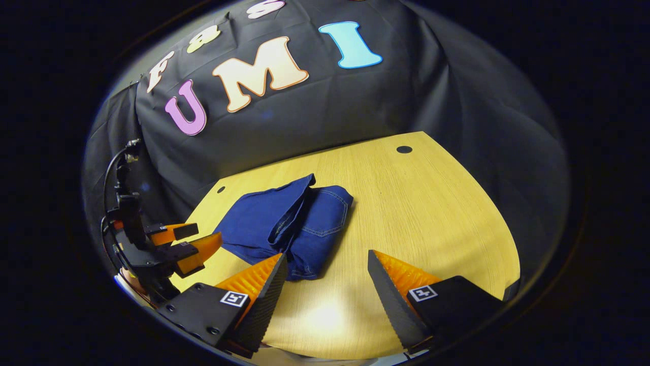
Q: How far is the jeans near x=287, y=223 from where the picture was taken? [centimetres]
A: It's about 30.1 cm away.
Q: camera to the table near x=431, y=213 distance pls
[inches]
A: Around 11.0 in.
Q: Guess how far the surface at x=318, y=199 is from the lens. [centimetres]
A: It's 35.5 cm away.
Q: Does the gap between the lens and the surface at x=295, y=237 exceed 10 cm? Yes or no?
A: Yes
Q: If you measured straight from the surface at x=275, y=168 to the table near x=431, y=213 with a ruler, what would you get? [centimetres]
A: It's about 62.4 cm.
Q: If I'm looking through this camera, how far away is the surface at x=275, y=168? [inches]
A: About 27.4 in.
